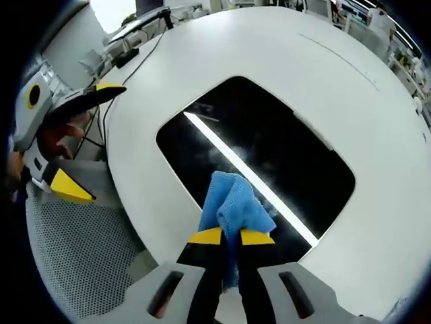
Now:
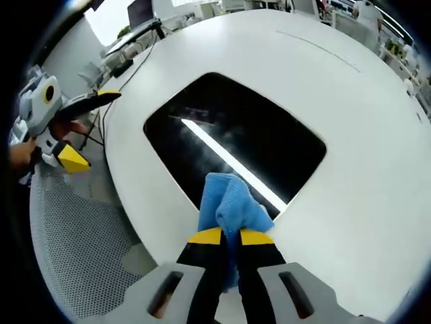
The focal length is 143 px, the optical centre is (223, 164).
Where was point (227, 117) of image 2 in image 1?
[259, 135]
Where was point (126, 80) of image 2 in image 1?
[131, 72]
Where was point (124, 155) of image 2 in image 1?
[130, 167]
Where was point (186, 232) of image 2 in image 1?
hidden
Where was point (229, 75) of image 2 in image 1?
[257, 81]
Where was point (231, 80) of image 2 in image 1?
[261, 88]
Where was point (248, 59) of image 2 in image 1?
[275, 63]
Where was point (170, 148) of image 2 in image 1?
[191, 168]
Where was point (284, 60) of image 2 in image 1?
[312, 70]
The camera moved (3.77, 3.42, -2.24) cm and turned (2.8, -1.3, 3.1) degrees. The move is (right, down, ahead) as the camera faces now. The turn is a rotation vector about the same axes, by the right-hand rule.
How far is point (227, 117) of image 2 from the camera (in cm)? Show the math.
Match in image 1: (259, 135)
Lens distortion: small
Without the rotation = (259, 135) rotated by (-2.8, 1.3, -3.1) degrees = (261, 140)
Disparity in x = 261 - 227 = 34 px
Pixels from centre = 261 - 223 = 38 px
Depth = (focal length · move right - pixels from centre · move ahead) / disparity = (143 · 3.77 - 38 · (-2.24)) / 34 = (539.11 - (-85.12)) / 34 = 624.23 / 34 = 18.4 cm
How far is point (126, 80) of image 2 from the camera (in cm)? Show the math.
Match in image 1: (131, 72)
Lens distortion: too large to triangulate
Estimated depth ≈ 31.2 cm
